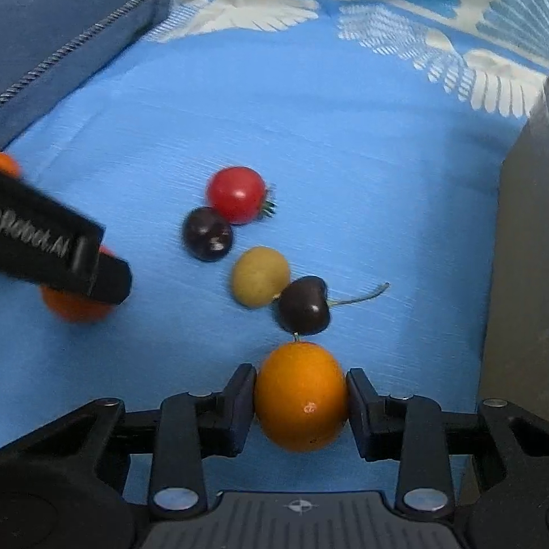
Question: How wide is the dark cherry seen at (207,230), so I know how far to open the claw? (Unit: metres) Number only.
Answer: 0.03

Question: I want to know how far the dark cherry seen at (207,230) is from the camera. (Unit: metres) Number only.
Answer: 0.20

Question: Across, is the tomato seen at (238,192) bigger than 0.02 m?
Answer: yep

